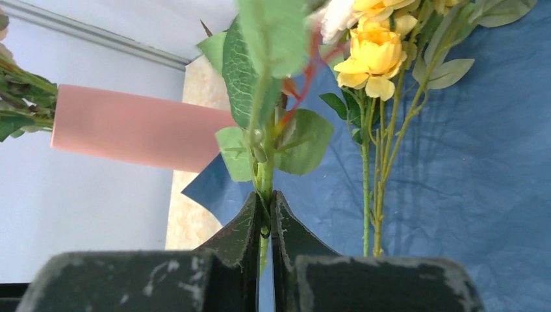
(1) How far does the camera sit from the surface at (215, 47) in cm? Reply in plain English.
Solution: Measured from the camera, the surface at (215, 47) is 10.5 centimetres away.
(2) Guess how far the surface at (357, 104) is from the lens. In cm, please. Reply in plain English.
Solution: Seen from the camera, the surface at (357, 104) lies at a depth of 30.5 centimetres.
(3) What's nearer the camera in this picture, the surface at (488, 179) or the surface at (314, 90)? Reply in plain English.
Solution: Depth-wise, of the surface at (488, 179) and the surface at (314, 90), the nearer is the surface at (488, 179).
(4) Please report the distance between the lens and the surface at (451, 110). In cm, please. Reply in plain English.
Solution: The z-distance from the camera to the surface at (451, 110) is 24.9 centimetres.
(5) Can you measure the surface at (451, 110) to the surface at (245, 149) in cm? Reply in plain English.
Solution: The real-world distance between the surface at (451, 110) and the surface at (245, 149) is approximately 20.4 centimetres.
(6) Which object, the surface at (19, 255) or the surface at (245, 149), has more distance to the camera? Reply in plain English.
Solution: Out of the surface at (19, 255) and the surface at (245, 149), the one further from the camera is the surface at (19, 255).
